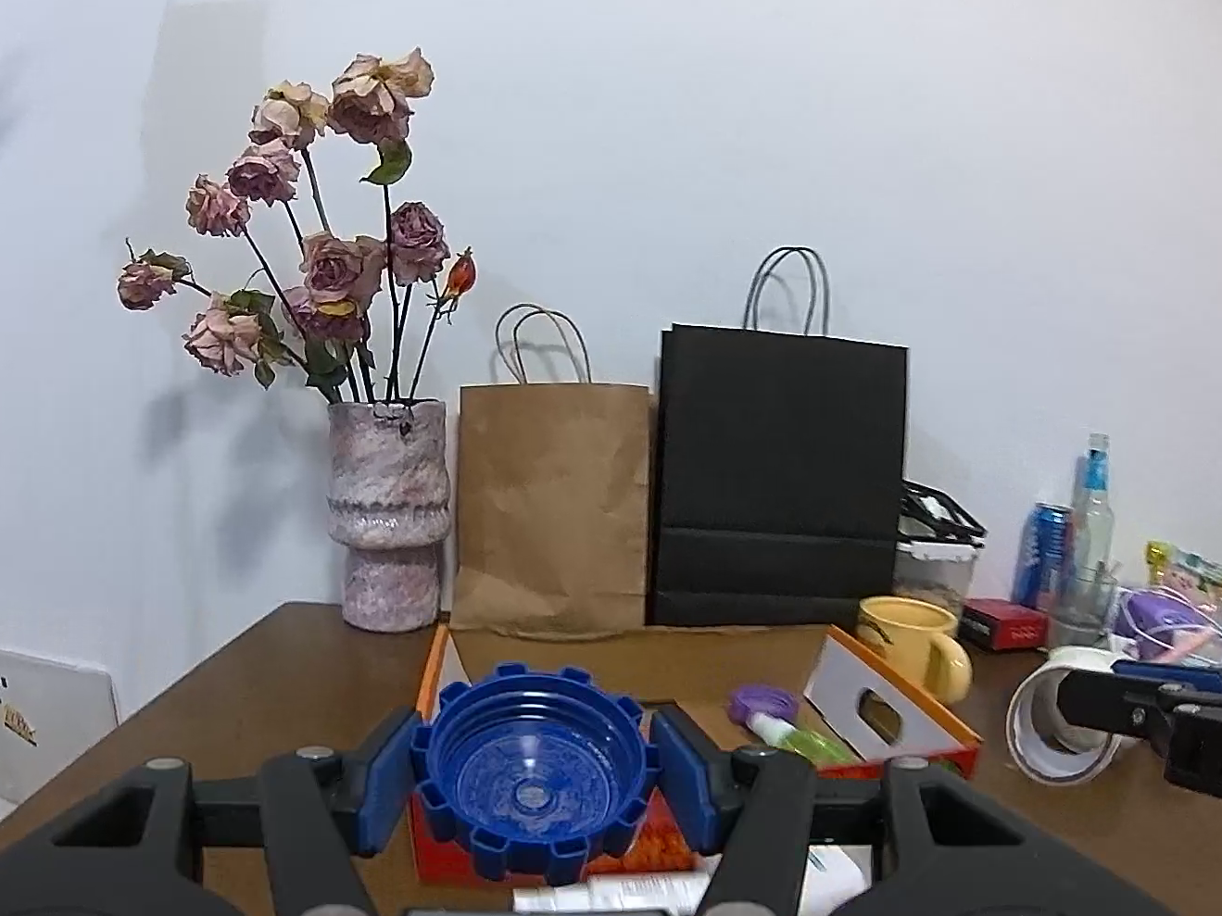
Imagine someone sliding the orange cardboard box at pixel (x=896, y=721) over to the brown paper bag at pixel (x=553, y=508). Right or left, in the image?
left

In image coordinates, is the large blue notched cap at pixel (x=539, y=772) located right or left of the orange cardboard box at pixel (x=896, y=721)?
left

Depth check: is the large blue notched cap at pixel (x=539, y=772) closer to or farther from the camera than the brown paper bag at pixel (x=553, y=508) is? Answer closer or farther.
closer

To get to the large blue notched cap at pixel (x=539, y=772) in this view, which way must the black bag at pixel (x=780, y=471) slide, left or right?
left

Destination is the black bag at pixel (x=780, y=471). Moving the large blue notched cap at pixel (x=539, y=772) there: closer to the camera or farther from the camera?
farther

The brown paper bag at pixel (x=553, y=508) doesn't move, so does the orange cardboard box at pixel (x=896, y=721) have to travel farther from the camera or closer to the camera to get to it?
farther

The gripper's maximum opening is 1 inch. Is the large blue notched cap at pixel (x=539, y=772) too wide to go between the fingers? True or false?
True

